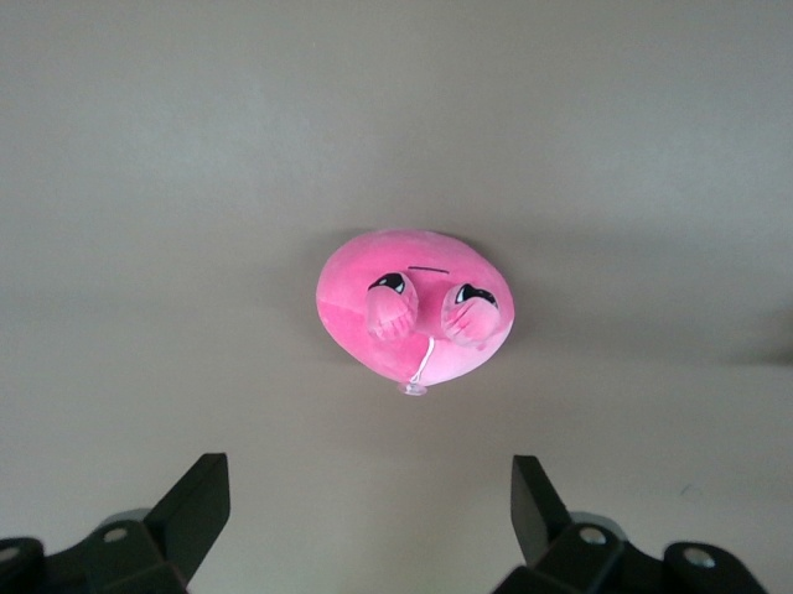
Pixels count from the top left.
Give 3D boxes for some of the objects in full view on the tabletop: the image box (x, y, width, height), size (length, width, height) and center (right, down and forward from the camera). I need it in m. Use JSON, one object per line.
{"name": "pink plush toy", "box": [316, 230, 198, 165], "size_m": [0.163, 0.139, 0.190], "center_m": [0.014, 0.003, 0.448]}

